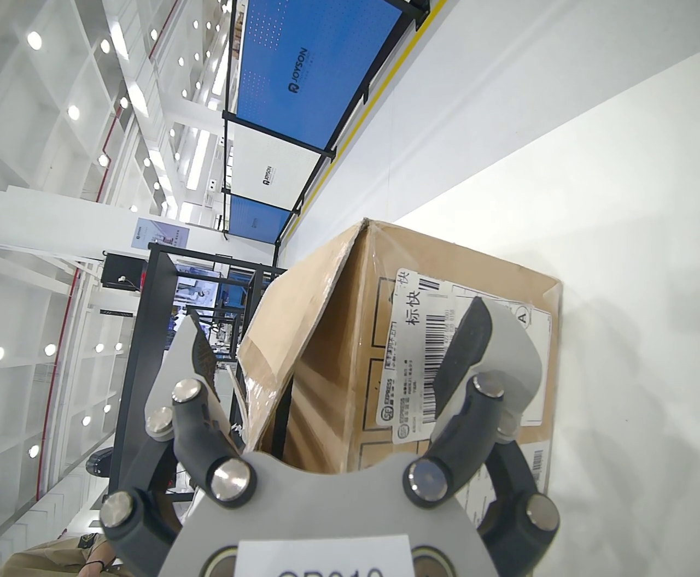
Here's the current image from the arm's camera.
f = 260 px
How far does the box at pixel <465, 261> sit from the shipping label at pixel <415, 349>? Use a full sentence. The shipping label at pixel <415, 349> and the box at pixel <465, 261> sit about 5.7 cm from each other.
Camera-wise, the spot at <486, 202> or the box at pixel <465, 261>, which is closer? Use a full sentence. Comparing how far the spot at <486, 202> and the box at pixel <465, 261> are from the camera, the nearer is the box at pixel <465, 261>.
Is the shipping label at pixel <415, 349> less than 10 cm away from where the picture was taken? No
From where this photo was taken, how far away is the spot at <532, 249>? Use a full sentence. Along the camera's viewing axis, the spot at <532, 249> is 20.7 cm out.
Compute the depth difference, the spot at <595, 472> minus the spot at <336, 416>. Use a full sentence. The depth of the spot at <595, 472> minus the depth of the spot at <336, 416> comes out to 2.8 cm.
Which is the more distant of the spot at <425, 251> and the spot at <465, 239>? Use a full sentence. Ranking the spot at <425, 251> and the spot at <465, 239> by depth, the farther comes out as the spot at <465, 239>.
